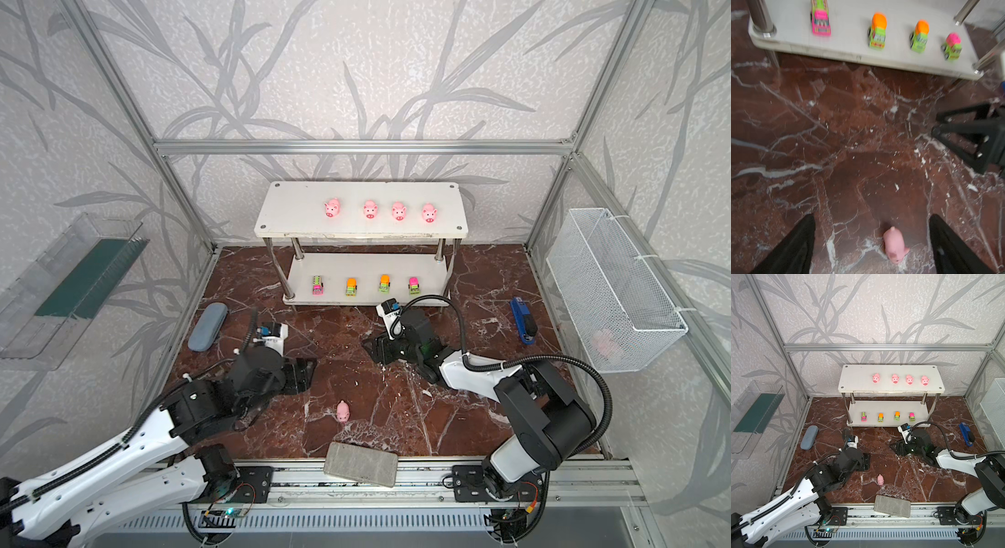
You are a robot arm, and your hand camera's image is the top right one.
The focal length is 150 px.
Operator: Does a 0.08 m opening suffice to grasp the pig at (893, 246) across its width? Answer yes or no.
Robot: yes
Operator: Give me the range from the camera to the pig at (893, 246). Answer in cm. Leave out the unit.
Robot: 23
